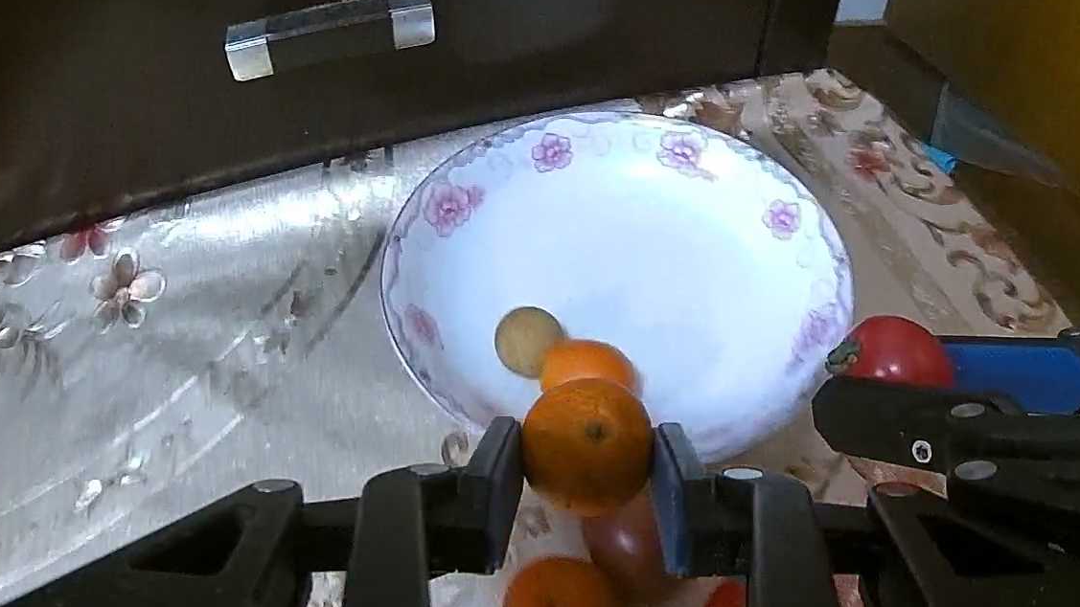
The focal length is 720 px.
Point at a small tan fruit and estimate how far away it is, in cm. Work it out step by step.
Pixel: (526, 338)
Endpoints: (505, 368), (545, 310)
Size in the image = sqrt((545 - 505)^2 + (368 - 310)^2) = 70 px
Real size ≈ 2.6 cm
Depth = focal length * real size / size in the image = 720 * 2.6 / 70 = 26.7 cm
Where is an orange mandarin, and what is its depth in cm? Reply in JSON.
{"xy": [586, 446], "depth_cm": 14.2}
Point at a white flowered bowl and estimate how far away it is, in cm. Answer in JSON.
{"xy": [710, 238], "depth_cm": 31.6}
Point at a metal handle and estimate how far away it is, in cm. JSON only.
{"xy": [331, 47], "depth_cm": 28.0}
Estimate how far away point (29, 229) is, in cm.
28.5
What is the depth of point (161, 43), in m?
0.259
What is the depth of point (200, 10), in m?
0.257
